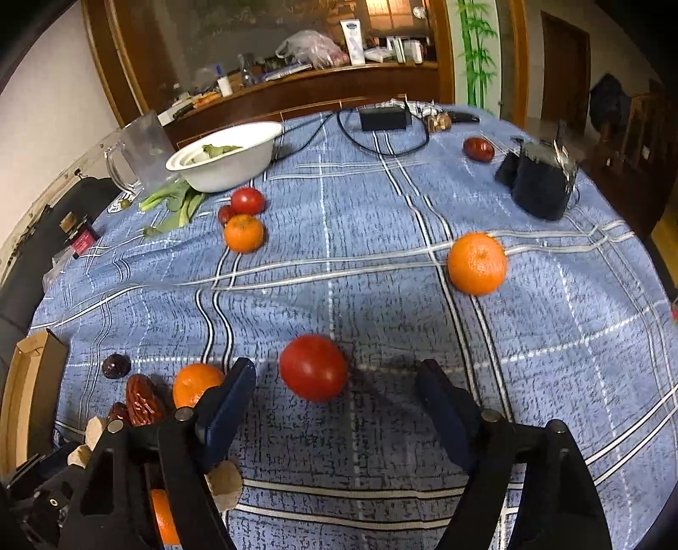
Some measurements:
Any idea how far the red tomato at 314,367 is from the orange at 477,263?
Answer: 9.7 cm
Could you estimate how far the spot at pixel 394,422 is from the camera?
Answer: 10.5 cm
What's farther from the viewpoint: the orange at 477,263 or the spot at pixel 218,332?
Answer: The spot at pixel 218,332
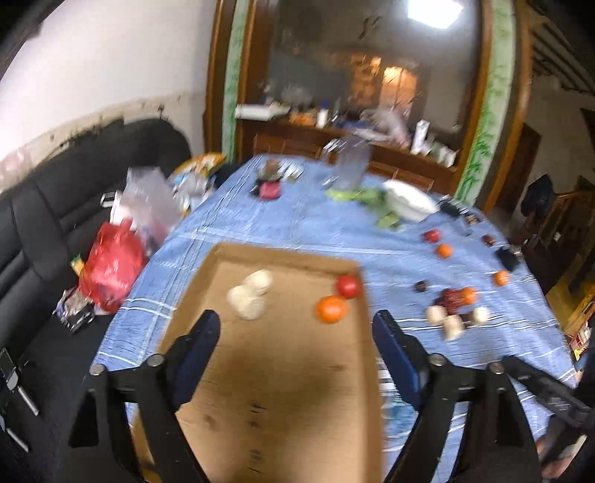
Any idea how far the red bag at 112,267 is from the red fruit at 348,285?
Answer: 59.3 cm
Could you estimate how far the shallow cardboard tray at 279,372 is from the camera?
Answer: 20.7 cm
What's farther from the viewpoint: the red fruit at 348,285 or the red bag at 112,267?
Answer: The red bag
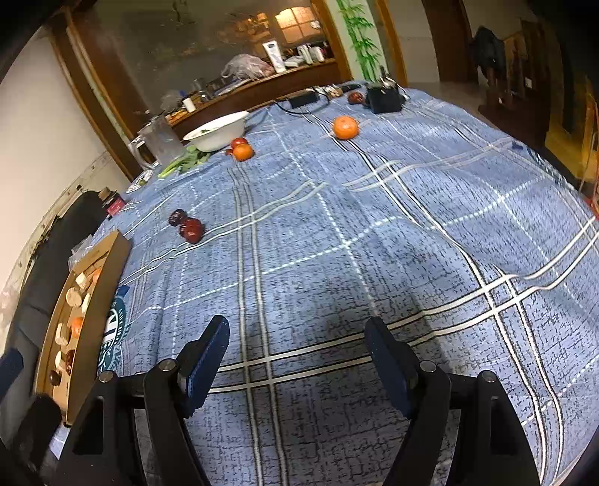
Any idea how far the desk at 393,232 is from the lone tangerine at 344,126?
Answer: 20.2 cm
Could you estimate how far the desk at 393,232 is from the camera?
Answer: 14.3 cm
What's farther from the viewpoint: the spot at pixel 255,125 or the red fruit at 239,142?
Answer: The spot at pixel 255,125
